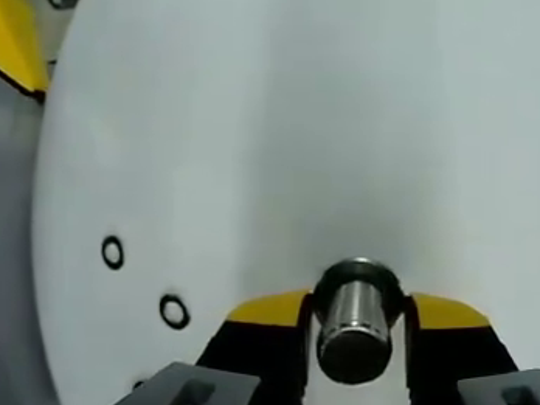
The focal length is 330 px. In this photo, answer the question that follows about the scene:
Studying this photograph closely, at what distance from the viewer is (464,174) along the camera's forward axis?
12.5 cm

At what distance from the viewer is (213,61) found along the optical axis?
0.162 metres

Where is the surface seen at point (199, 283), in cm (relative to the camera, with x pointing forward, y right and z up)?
(15.8, -3.6, -4.0)

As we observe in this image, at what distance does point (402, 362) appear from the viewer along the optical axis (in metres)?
0.129

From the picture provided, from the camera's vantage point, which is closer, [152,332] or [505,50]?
[505,50]

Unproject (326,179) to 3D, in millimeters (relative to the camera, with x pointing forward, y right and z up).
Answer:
(142, 25, 10)

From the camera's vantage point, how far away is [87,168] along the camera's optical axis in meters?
0.184

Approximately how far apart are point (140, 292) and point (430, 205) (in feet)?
0.504

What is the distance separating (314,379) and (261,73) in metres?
0.149

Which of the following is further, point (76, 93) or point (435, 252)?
point (76, 93)

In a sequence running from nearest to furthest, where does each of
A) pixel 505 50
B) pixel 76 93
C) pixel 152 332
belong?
1. pixel 505 50
2. pixel 152 332
3. pixel 76 93

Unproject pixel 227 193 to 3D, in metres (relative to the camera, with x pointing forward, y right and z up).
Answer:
(0.155, -0.020, 0.004)

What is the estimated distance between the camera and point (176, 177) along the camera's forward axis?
164 millimetres

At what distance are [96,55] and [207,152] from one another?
0.122m

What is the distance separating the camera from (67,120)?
19.4 centimetres

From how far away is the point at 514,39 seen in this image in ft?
0.385

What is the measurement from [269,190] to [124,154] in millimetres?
89

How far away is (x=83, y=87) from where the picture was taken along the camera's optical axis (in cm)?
19.1

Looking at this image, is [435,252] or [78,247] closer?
[435,252]

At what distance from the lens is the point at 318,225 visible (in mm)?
142

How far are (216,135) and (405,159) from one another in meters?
0.090

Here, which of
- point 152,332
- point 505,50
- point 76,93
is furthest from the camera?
point 76,93
